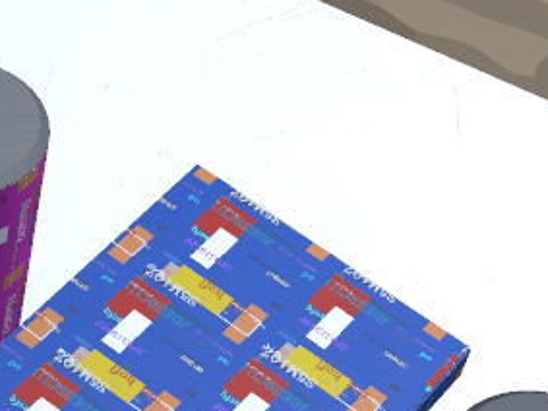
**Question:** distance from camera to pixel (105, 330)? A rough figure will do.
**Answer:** 0.94 meters

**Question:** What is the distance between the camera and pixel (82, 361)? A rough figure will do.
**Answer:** 0.93 meters

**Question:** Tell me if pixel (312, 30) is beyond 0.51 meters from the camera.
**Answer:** yep

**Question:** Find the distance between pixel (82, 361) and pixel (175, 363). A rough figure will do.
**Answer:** 0.04 meters

